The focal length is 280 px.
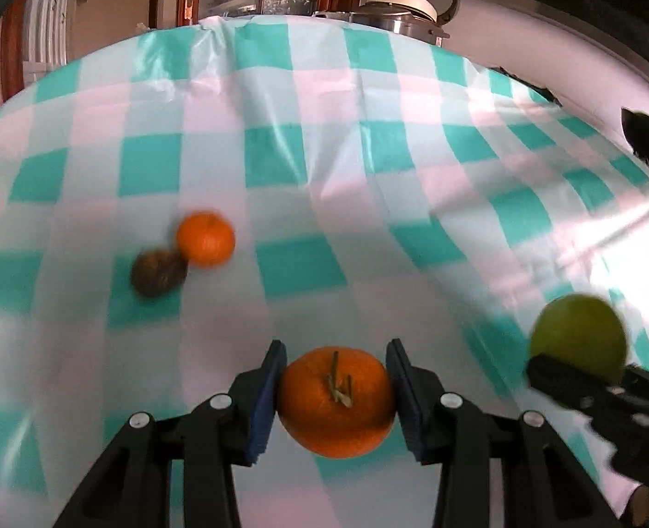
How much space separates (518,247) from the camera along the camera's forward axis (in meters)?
0.232

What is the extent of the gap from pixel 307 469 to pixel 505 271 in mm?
219

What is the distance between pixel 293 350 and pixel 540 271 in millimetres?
240

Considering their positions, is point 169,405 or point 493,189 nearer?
point 169,405

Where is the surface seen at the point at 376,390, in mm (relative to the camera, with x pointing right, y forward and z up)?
(17, 86, -41)

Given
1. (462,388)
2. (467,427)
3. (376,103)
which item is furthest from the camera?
(376,103)

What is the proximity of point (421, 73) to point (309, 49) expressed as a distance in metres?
0.129

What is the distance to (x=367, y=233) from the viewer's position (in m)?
0.233

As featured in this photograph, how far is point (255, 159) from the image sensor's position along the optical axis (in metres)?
0.234

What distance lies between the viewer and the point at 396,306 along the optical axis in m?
0.180

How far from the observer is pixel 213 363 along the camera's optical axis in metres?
0.141

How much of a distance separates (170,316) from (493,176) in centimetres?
32.4

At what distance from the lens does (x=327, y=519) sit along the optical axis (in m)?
0.089

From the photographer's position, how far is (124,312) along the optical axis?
0.506 feet

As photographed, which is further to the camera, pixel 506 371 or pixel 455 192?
pixel 455 192

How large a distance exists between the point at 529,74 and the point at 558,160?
2.748 ft

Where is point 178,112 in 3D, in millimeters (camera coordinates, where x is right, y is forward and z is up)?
(-130, 204, 134)

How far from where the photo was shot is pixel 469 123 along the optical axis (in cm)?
29.3

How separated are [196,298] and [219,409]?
0.115m

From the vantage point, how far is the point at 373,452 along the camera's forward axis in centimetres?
11.4

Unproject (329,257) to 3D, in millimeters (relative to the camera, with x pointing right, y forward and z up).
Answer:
(3, 207, 4)

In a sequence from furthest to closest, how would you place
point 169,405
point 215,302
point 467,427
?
1. point 215,302
2. point 169,405
3. point 467,427

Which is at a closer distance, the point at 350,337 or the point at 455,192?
the point at 350,337
